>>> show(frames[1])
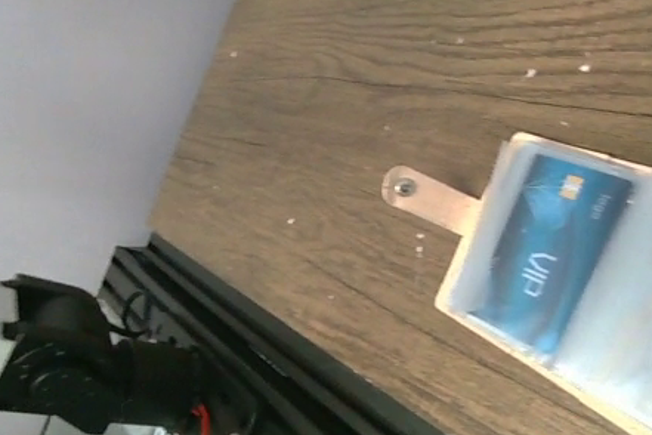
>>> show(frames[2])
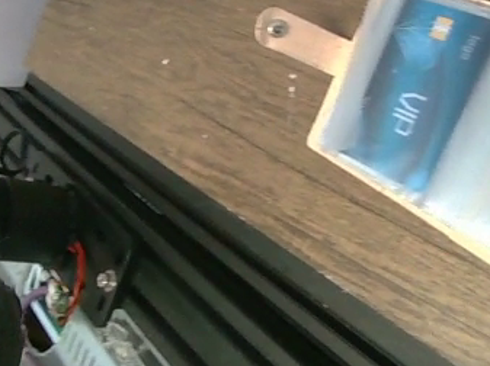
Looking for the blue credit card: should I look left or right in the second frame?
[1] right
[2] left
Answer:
[1] right
